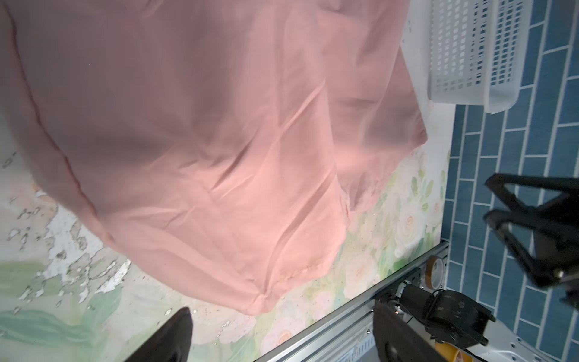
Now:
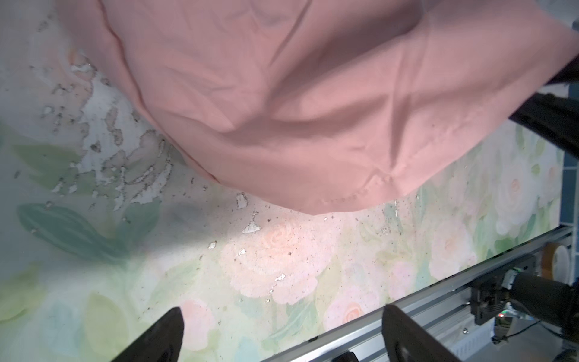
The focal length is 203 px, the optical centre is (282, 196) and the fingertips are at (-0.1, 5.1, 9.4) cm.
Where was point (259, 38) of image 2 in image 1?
[206, 175]
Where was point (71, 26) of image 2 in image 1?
[39, 168]
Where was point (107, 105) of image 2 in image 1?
[71, 219]
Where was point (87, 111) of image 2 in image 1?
[52, 227]
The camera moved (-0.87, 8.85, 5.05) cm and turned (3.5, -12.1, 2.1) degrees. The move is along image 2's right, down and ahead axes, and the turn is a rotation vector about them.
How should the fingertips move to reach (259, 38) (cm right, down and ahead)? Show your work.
In image 1: (206, 175)
Lens distortion: small
Corrected for the turn = (206, 175) rotated by (-3.5, 12.1, -2.1) degrees = (252, 190)
Disparity in y = 190 - 38 = 152 px
Pixels from centre = 190 - 196 = -6 px
Depth = (focal length * move down - pixels from centre * move ahead) / disparity = (203 * 8.85 - (-6) * 5.05) / 152 = (1796.55 - (-30.3)) / 152 = 1826.85 / 152 = 12.0 cm
Right of the camera ~ -1.4 cm
Down from the camera ~ -8.8 cm
From the fingertips = (right, down, depth) - fingertips = (-1.4, -8.8, 12.0) - (-0.1, 5.1, 9.4) = (-1.3, -13.9, 2.6) cm
Between the fingers? no
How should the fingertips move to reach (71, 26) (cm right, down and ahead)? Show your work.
In image 1: (39, 168)
Lens distortion: small
Corrected for the turn = (39, 168) rotated by (-3.5, 12.1, -2.1) degrees = (124, 191)
Disparity in y = 191 - 26 = 165 px
Pixels from centre = 191 - 196 = -5 px
Depth = (focal length * move down - pixels from centre * move ahead) / disparity = (203 * 8.85 - (-5) * 5.05) / 165 = (1796.55 - (-25.25)) / 165 = 1821.8 / 165 = 11.0 cm
Right of the camera ~ -11.3 cm
Down from the camera ~ -8.6 cm
From the fingertips = (right, down, depth) - fingertips = (-11.3, -8.6, 11.0) - (-0.1, 5.1, 9.4) = (-11.2, -13.7, 1.6) cm
Between the fingers? no
